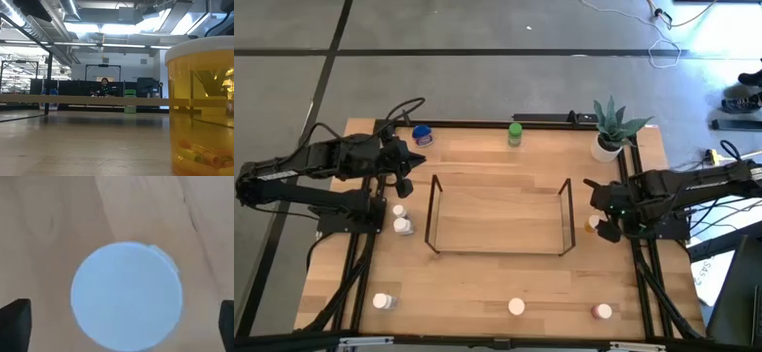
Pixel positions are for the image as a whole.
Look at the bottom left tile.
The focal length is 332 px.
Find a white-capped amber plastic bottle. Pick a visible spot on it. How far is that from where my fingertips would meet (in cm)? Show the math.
Where the fingertips would meet: at (130, 316), depth: about 10.9 cm
White-capped amber plastic bottle: at (127, 297), depth: about 13.5 cm
Forward = object depth - fingertip depth = 13.5 - 10.9 = 2.6 cm
Right of the fingertips: about 0.1 cm
Down from the fingertips: about -0.3 cm
Distance = sqrt(forward^2 + right^2 + down^2) = sqrt(2.6^2 + 0.1^2 + (-0.3)^2) = 2.6 cm
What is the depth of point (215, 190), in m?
0.190
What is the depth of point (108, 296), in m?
0.136
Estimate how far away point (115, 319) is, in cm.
13.5
